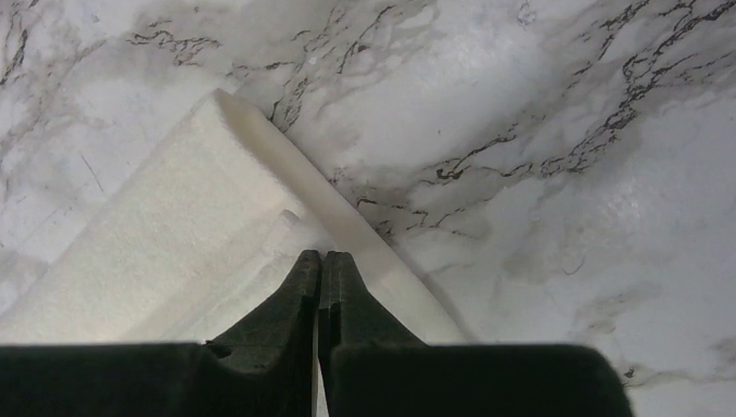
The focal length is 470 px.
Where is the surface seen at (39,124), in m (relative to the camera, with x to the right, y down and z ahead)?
(-0.152, -0.039, 0.210)

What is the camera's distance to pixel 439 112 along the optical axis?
17.4 centimetres

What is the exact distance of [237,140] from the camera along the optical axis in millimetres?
172

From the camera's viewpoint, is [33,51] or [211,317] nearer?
[211,317]

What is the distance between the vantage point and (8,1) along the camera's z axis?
20.0 centimetres

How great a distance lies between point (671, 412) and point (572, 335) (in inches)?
1.80

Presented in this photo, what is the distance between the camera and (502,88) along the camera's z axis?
0.168m

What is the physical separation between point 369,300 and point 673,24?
0.447ft

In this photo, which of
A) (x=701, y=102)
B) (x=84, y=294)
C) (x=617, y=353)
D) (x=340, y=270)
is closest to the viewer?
(x=340, y=270)

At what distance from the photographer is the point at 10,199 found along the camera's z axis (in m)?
0.222

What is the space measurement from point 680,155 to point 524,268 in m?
0.064

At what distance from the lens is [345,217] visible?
18.3cm

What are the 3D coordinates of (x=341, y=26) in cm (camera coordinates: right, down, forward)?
(-1.0, -6.8, 17.4)

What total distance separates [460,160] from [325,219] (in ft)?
0.180

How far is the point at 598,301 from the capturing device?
0.176m

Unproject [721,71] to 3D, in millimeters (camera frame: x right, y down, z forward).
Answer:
(113, -44, 154)

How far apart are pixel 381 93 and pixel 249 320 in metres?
0.111

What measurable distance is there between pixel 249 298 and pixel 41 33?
152 mm

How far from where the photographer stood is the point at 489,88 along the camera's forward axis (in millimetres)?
168

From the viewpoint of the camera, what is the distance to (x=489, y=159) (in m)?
0.173

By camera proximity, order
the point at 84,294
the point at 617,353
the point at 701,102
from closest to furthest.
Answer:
the point at 701,102, the point at 617,353, the point at 84,294

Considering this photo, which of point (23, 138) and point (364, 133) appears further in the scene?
point (23, 138)

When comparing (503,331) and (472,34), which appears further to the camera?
(503,331)
